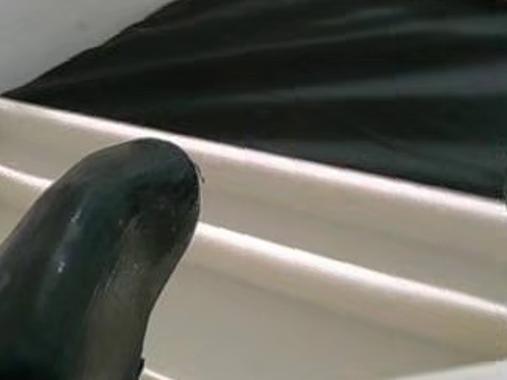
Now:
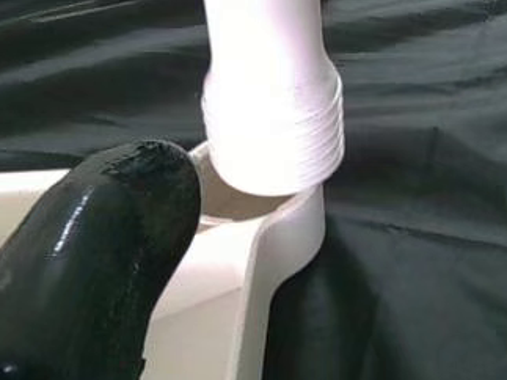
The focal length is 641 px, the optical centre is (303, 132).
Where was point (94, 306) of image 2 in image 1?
on the gripper
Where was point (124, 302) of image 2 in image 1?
on the gripper
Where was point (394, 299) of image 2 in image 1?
out of view
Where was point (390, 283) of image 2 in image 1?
out of view
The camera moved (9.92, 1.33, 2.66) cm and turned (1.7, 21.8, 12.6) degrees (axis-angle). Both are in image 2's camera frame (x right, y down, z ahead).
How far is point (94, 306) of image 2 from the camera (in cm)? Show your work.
Match in image 1: it moves with the camera, so can't triangulate
Estimated depth ~ 6.4 cm
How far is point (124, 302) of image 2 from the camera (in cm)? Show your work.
Match in image 1: it moves with the camera, so can't triangulate
Estimated depth ~ 7.1 cm
